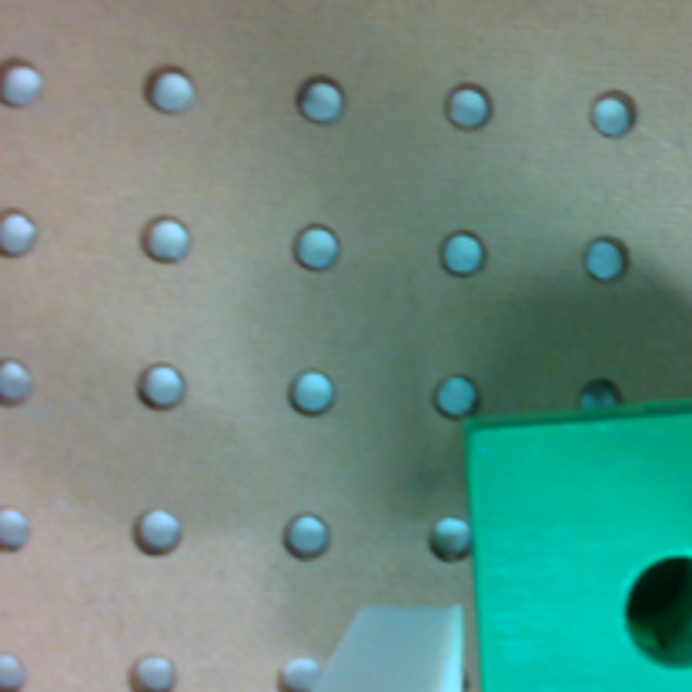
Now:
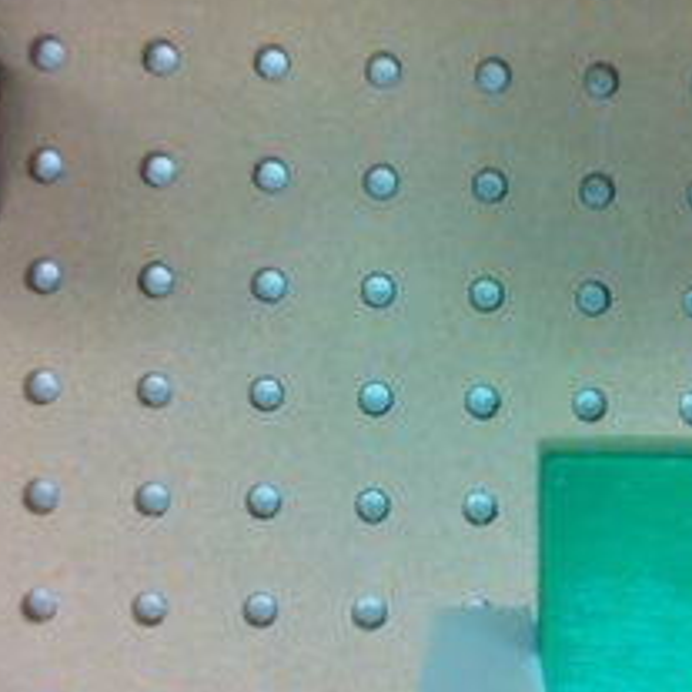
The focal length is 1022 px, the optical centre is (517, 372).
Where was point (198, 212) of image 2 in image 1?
[66, 138]
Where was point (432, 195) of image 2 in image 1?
[388, 117]
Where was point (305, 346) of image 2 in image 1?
[216, 322]
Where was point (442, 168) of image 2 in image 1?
[401, 81]
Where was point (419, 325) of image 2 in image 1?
[371, 295]
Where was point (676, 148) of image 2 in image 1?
out of view
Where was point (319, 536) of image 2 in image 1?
[236, 578]
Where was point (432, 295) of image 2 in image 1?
[389, 254]
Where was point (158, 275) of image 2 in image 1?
[13, 225]
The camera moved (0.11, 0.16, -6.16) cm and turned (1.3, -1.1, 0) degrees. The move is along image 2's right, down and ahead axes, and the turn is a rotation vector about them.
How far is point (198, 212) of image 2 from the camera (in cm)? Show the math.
Match in image 1: (66, 138)
Lens distortion: small
With the camera's turn undone = (66, 138) rotated by (-1.3, 1.1, 0) degrees = (91, 164)
Disparity in x = 91 − 198 = -107 px
Pixels from centre = 91 − 517 = -426 px
Depth = (focal length × move right − pixels from centre × move ahead) / disparity = (1022 × 0.11 − (-426) × (-6.16)) / (-107) = (112.42 − 2624.16) / (-107) = -2511.74 / (-107) = 23.5 cm
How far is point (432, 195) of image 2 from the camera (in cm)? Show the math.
Match in image 1: (388, 117)
Lens distortion: small
With the camera's turn undone = (388, 117) rotated by (-1.3, 1.1, 0) degrees = (409, 142)
Disparity in y = 142 − 195 = -53 px
Pixels from centre = 142 − 372 = -230 px
Depth = (focal length × move down − pixels from centre × move ahead) / disparity = (1022 × 0.16 − (-230) × (-6.16)) / (-53) = (163.52 − 1416.8) / (-53) = -1253.28 / (-53) = 23.6 cm
